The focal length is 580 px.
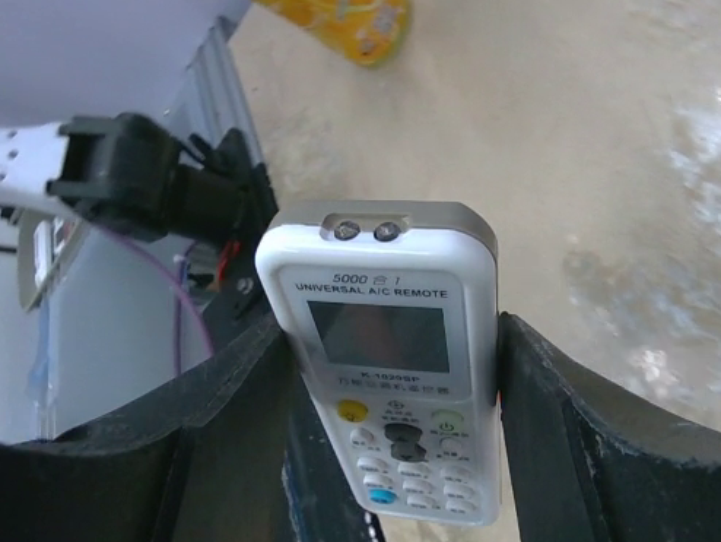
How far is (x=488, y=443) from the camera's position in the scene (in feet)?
0.465

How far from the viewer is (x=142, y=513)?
0.199 feet

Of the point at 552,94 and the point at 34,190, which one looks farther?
the point at 34,190

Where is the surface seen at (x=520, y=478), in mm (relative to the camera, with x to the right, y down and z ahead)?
(32, 42, 115)

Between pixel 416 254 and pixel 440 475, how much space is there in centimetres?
7.8

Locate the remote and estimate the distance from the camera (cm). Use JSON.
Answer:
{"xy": [384, 333], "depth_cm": 12.0}

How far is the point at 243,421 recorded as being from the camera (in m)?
0.096

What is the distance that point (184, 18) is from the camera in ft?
2.233

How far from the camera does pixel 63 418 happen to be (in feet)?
2.609

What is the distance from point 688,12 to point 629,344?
0.161 metres

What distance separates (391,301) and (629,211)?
0.195 m

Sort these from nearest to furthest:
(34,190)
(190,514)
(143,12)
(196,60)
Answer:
(190,514) → (34,190) → (143,12) → (196,60)

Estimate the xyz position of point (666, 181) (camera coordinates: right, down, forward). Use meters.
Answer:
(0.140, -0.041, 0.251)

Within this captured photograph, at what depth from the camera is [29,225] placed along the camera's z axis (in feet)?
3.931

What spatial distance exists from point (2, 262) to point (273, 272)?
2.643 m

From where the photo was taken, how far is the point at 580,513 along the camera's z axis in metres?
0.077

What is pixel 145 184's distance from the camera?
438 millimetres

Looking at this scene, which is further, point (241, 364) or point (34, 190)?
point (34, 190)
